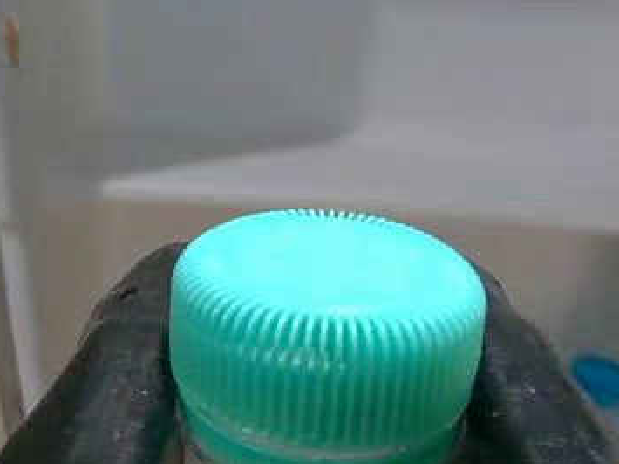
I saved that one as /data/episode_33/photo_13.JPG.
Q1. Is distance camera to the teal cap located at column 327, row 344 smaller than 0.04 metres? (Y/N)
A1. N

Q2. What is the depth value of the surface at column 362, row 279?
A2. around 0.068 metres

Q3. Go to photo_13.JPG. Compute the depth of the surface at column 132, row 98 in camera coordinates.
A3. around 0.291 metres

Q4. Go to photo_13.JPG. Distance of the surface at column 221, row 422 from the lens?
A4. around 0.063 metres

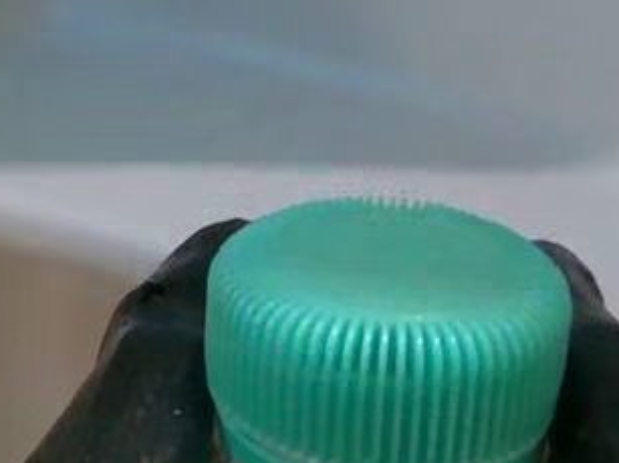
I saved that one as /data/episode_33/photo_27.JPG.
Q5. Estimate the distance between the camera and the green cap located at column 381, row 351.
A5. around 0.059 metres

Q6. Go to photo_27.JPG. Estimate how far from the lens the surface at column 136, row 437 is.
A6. around 0.059 metres

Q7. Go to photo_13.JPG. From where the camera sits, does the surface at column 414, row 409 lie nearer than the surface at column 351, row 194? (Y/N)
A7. Y

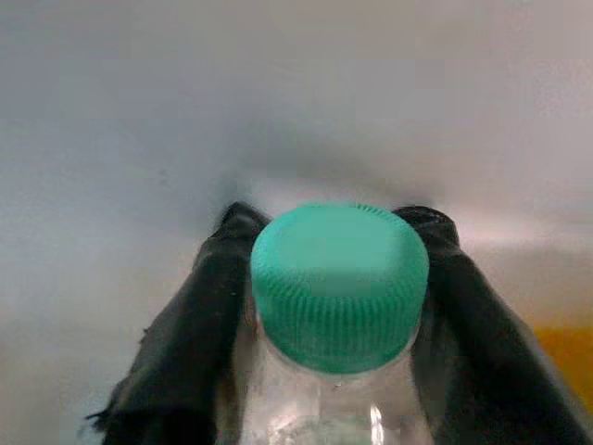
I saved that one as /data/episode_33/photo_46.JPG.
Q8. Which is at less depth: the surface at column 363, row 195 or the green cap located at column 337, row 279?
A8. the green cap located at column 337, row 279

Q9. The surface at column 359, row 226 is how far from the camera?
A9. around 0.072 metres

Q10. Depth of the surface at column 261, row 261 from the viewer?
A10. around 0.069 metres

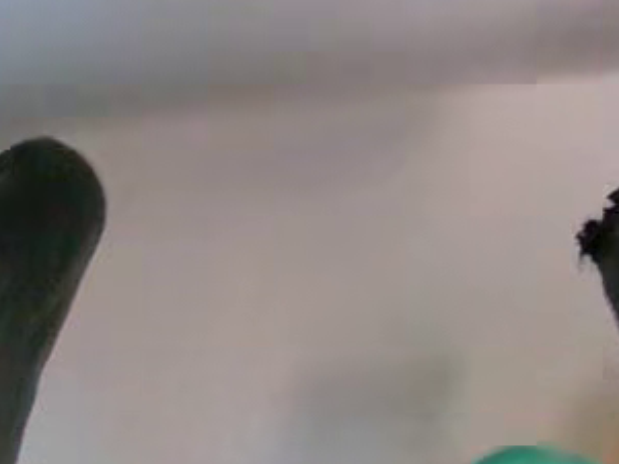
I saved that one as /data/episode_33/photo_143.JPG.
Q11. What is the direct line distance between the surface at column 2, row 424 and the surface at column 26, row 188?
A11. around 0.025 metres

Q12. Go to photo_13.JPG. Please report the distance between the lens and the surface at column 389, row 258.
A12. around 0.073 metres

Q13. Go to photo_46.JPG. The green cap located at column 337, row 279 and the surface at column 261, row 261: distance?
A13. around 0.015 metres

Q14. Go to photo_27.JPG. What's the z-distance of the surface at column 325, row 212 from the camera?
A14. around 0.080 metres

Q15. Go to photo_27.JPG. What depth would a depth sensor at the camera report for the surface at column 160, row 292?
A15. around 0.074 metres

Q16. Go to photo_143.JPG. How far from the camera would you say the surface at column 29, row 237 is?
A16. around 0.079 metres

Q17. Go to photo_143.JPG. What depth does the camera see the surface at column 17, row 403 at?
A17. around 0.075 metres

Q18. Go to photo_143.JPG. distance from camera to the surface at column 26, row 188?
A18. around 0.084 metres

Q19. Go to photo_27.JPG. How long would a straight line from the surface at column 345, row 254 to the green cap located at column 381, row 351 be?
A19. around 0.013 metres

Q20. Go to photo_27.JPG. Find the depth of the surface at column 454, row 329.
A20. around 0.060 metres

